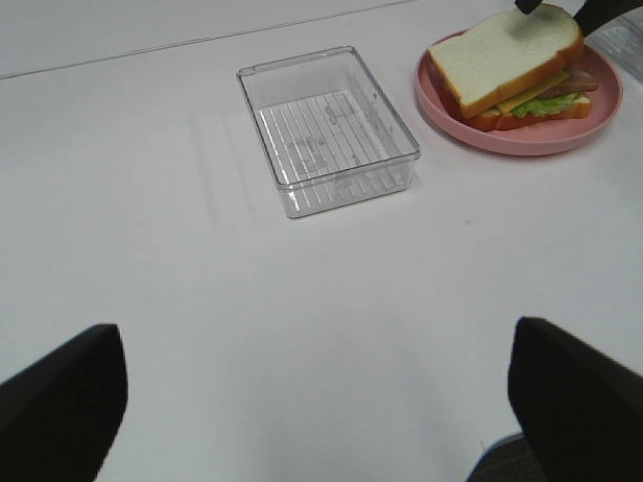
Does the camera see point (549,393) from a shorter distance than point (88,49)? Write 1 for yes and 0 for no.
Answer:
1
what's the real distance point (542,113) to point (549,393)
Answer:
About 47.5 centimeters.
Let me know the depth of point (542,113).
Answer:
About 51.8 centimeters.
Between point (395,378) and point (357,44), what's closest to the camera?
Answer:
Point (395,378).
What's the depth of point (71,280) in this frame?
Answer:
About 43.9 centimeters.
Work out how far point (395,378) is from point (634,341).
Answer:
About 17.9 centimeters.
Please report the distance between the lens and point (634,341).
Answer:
About 38.7 centimeters.
